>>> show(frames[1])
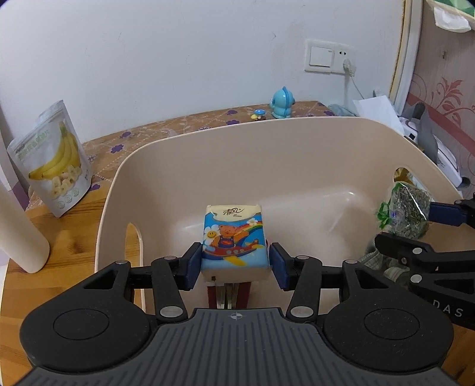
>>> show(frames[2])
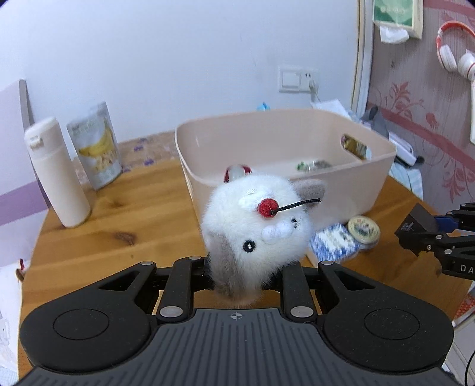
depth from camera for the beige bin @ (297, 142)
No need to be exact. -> 16 inches
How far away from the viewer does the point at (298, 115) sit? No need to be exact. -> 15 inches
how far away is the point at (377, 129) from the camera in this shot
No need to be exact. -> 22 inches
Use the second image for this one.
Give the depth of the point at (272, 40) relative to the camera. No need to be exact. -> 22 inches
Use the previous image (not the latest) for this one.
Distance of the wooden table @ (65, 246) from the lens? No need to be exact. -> 9 inches
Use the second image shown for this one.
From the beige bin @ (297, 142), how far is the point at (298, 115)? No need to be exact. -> 2 inches
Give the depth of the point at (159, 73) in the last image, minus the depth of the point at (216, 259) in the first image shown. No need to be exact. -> 15 inches
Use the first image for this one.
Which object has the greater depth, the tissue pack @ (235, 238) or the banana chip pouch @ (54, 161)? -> The banana chip pouch
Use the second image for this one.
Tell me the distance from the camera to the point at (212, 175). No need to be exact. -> 15 inches
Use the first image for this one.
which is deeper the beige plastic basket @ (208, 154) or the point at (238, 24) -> The point at (238, 24)
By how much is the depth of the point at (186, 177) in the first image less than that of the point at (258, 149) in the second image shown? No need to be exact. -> 7 inches
